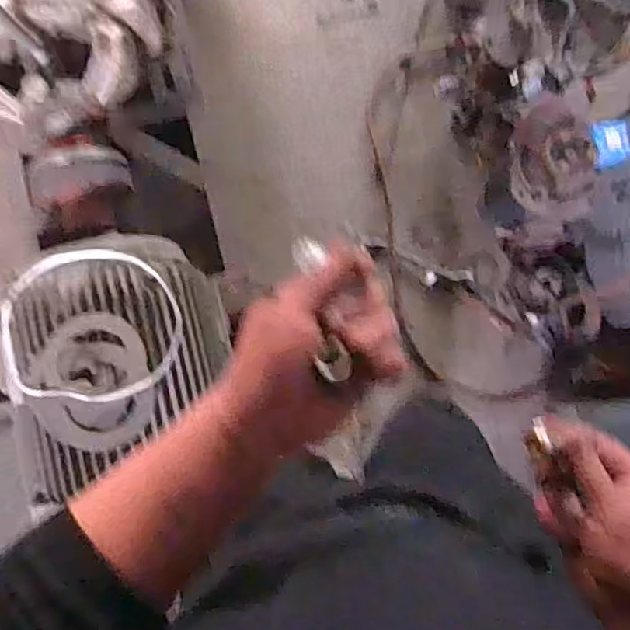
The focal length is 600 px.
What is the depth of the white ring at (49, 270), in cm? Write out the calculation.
Edges: (0, 325), (183, 325)
True size ~ 30.2 cm
Size in pixels = 183 - 0 = 183 px
Distance from the camera = focal length * true size / size in pixels = 600 * 30.2 / 183 = 99.0 cm
